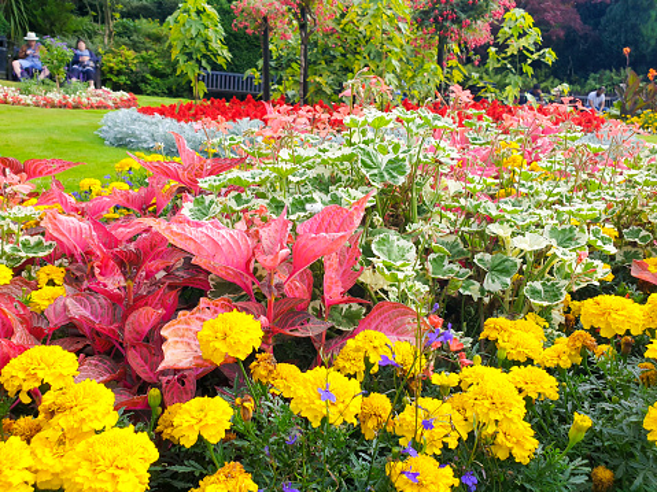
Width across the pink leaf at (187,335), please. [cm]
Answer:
5.0 centimetres
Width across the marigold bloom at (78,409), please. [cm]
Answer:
5.0 centimetres
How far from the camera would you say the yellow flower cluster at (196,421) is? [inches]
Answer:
19.5 inches
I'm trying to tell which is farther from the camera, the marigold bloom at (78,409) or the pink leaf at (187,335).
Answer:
The pink leaf
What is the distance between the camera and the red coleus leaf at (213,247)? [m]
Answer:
0.647 metres
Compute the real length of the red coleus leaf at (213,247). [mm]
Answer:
116 millimetres
